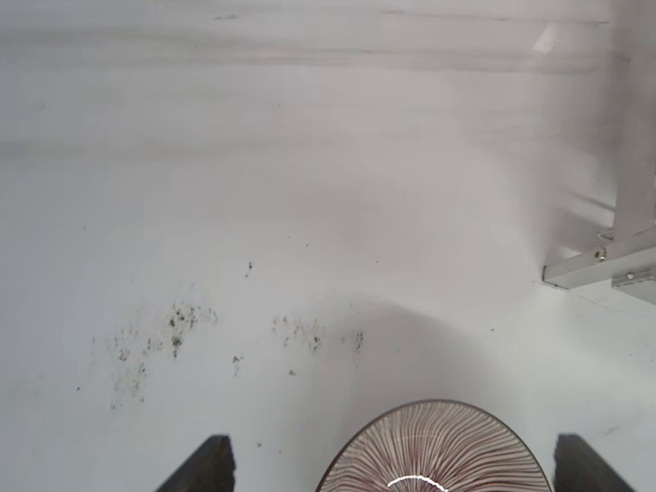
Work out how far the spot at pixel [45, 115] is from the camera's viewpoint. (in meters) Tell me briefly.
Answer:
The spot at pixel [45, 115] is at a depth of 0.268 m.
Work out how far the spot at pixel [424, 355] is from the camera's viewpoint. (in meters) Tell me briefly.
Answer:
The spot at pixel [424, 355] is at a depth of 0.247 m.
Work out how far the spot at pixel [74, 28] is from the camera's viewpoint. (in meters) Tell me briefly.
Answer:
The spot at pixel [74, 28] is at a depth of 0.281 m.
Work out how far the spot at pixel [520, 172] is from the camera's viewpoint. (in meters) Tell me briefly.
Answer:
The spot at pixel [520, 172] is at a depth of 0.275 m.
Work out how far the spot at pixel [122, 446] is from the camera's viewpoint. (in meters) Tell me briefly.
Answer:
The spot at pixel [122, 446] is at a depth of 0.232 m.
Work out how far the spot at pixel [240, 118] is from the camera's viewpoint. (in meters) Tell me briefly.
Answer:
The spot at pixel [240, 118] is at a depth of 0.273 m.
